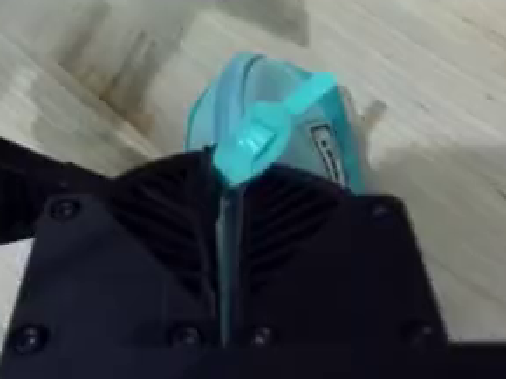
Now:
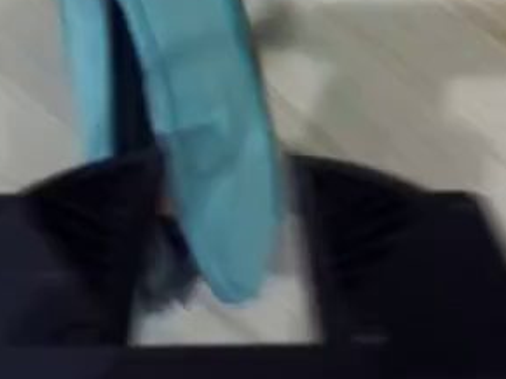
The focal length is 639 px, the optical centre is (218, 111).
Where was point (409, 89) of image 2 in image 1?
out of view
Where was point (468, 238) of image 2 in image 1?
on the gripper
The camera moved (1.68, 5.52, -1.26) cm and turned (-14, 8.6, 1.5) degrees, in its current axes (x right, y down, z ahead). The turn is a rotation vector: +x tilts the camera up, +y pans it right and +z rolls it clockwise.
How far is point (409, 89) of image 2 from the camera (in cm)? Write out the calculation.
Same point in image 1: out of view, so can't triangulate
Estimated depth ≈ 33.5 cm
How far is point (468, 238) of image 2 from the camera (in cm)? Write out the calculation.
Same point in image 1: it moves with the camera, so can't triangulate
Estimated depth ≈ 13.5 cm
